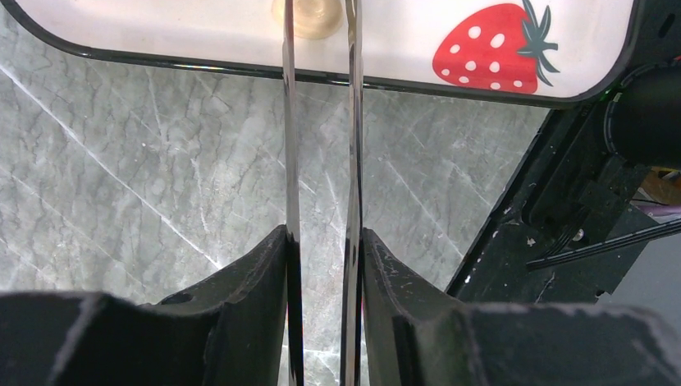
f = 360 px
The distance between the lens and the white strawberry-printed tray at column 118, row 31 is 18.4 cm.
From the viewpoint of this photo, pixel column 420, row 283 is 8.8 cm away.
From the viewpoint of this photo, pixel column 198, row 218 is 21.9 cm away.
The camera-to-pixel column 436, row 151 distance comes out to 23.4 cm.
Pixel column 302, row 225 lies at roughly 23.1 cm from the camera.
